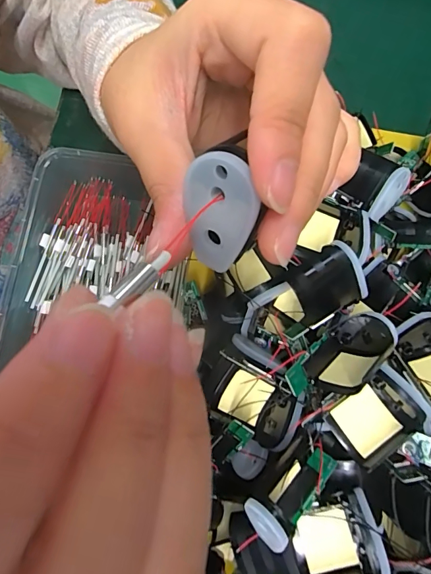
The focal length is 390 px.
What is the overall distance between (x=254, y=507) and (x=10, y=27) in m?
0.333

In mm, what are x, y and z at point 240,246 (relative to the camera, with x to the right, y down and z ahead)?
(7, -12, 109)

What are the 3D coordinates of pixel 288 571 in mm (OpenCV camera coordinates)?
(38, 145, 233)

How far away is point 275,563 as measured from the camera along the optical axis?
0.235 meters

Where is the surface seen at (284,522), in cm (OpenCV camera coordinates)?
(2.9, 9.7, 18.5)

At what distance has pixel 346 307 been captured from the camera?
22.2 centimetres

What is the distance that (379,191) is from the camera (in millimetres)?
233

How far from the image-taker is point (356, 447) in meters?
0.210

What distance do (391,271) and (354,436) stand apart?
0.351 feet

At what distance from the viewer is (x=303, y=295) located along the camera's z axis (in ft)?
0.680

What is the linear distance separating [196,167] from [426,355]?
19.1 centimetres

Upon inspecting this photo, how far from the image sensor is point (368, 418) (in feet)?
0.704

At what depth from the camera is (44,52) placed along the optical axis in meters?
0.262

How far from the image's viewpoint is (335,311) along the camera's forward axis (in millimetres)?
221

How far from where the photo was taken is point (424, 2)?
31.4cm

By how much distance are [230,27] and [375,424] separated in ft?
0.643
